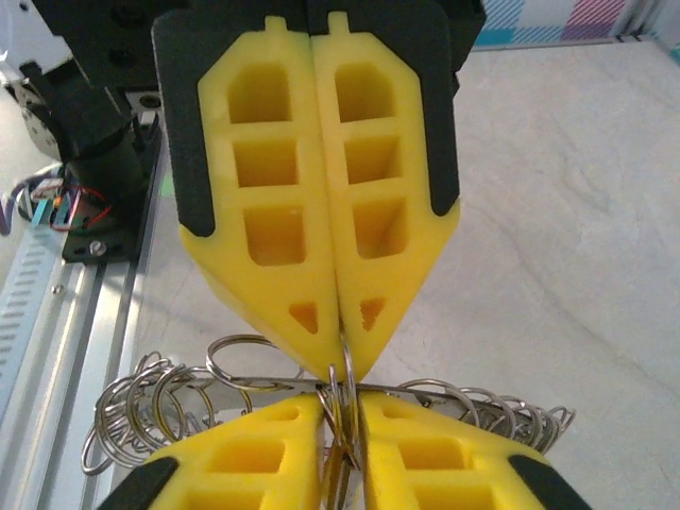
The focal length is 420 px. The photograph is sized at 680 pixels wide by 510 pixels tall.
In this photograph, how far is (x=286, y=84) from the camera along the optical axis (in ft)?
0.231

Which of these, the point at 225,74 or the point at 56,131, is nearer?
the point at 225,74

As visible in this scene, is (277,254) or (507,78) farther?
(507,78)

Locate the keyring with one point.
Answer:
[247,384]

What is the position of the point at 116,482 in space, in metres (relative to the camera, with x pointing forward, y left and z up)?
(0.285, 0.151, -0.156)

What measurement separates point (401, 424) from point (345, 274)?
28mm

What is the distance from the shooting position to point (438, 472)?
60 millimetres

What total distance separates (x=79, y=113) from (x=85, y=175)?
0.240 feet

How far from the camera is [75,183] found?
433 millimetres

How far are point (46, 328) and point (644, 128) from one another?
685mm

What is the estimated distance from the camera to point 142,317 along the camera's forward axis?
0.359 meters

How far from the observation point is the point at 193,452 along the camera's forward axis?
0.066 metres

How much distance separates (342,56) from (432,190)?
1.10 inches

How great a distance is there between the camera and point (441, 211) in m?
0.076

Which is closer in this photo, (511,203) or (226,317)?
(226,317)

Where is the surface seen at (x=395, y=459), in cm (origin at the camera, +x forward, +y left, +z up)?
(6.3, -0.9, -3.1)

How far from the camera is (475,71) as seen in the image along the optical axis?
0.582 metres

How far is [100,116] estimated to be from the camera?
0.346m
